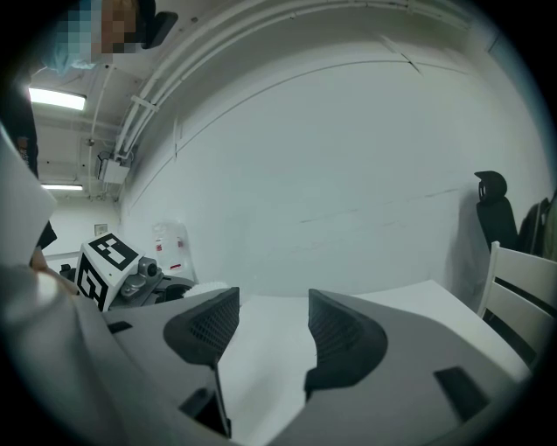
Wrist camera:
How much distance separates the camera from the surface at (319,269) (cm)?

Roughly 69.4 centimeters.

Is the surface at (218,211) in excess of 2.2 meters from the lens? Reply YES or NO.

NO.

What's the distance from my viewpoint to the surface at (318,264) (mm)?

Roughly 695 millimeters.

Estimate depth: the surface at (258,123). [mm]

Roughly 805 millimeters.

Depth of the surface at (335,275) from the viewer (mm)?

Roughly 664 millimeters.

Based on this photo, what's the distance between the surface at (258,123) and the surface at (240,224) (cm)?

Roughly 72.8 centimeters.

